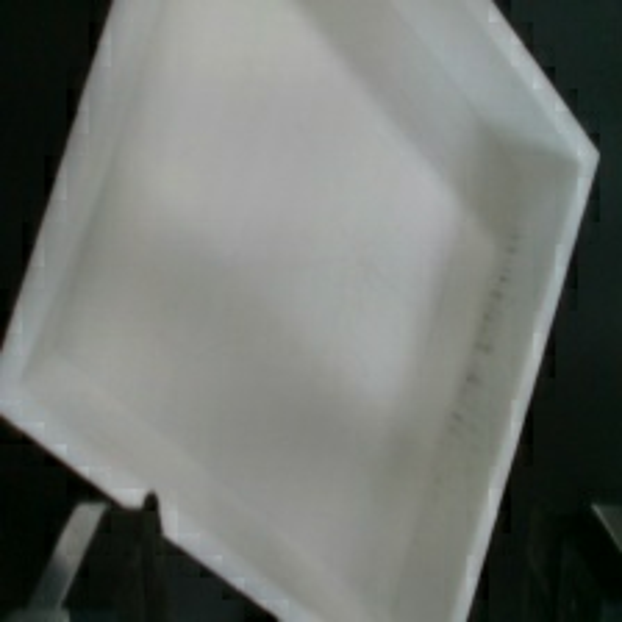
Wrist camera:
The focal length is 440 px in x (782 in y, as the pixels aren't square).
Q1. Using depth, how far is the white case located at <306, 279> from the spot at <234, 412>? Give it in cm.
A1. 3.0

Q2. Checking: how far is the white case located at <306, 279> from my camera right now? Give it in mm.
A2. 127

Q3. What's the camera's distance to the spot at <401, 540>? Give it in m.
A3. 0.139

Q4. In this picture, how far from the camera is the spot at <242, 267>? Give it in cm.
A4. 12.2

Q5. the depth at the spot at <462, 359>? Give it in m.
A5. 0.139

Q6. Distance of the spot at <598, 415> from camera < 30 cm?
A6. Yes

